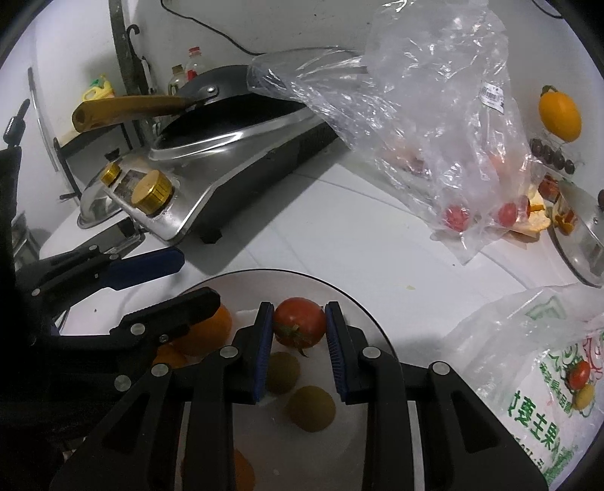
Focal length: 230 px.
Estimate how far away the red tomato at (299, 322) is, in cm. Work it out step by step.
Real span ≈ 2.6 cm
Opposite edges: (290, 347), (308, 299)
Apparent span = √((308 − 290)² + (347 − 299)²) = 51 px
Depth = focal length × real span / apparent span = 230 × 2.6 / 51 = 11.7 cm
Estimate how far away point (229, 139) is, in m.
0.232
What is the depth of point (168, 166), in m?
0.230
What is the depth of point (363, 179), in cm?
29.7
